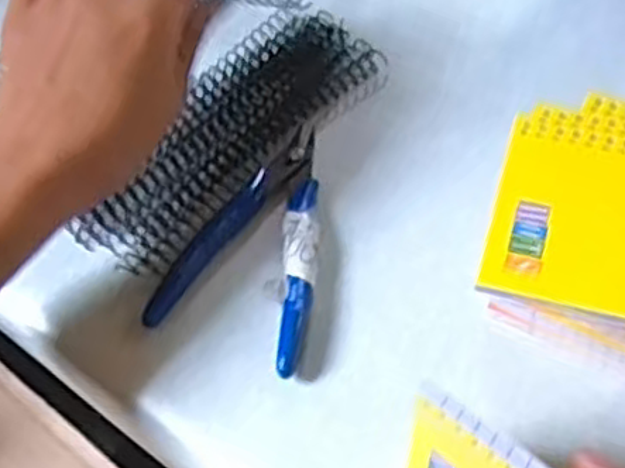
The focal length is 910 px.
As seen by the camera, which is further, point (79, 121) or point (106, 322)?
point (106, 322)

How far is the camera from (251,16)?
0.471 metres

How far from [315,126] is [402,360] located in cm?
12.7

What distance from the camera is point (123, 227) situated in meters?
0.424

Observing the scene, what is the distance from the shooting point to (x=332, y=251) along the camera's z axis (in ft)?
1.346

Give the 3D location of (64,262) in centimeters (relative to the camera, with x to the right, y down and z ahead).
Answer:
(-11.2, 1.3, 41.8)

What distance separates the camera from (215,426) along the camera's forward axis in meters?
0.380

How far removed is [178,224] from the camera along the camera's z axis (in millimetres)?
420

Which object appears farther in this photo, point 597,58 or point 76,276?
point 597,58

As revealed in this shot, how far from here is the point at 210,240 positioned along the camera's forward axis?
413 millimetres

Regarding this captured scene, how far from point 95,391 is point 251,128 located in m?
0.142

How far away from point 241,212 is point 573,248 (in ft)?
0.518

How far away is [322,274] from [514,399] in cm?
9.7

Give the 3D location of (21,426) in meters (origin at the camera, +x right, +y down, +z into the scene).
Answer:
(-0.161, 0.107, 0.518)

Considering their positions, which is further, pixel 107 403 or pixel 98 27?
pixel 107 403

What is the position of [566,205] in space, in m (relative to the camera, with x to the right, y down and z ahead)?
(0.093, -0.011, 0.334)

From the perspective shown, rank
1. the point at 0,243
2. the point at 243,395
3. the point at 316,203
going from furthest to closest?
the point at 316,203
the point at 243,395
the point at 0,243

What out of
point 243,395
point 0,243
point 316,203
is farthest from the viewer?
point 316,203

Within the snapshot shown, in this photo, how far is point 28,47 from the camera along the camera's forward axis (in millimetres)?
359

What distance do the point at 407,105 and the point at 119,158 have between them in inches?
6.11

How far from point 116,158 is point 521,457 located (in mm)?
188

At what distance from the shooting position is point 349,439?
36.8 cm

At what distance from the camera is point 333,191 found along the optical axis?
427 mm
